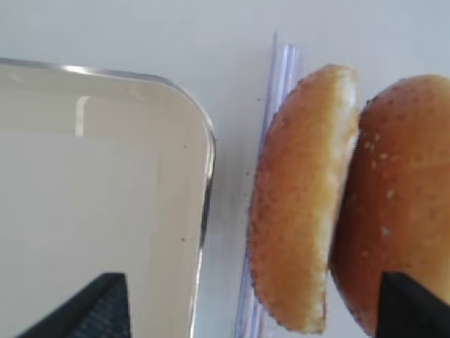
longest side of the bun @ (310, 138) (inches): 3
